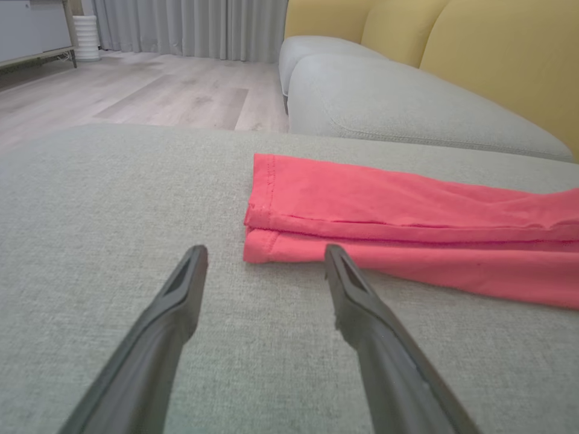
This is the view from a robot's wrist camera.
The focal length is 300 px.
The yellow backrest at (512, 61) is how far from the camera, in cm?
Around 92.5 cm.
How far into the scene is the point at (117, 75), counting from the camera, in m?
2.205 m.
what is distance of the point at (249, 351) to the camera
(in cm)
About 14.0 cm from the camera.
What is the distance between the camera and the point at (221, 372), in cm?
Maybe 13.1 cm.
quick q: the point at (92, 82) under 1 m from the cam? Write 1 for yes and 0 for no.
0
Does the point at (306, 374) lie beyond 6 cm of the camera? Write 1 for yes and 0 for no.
1
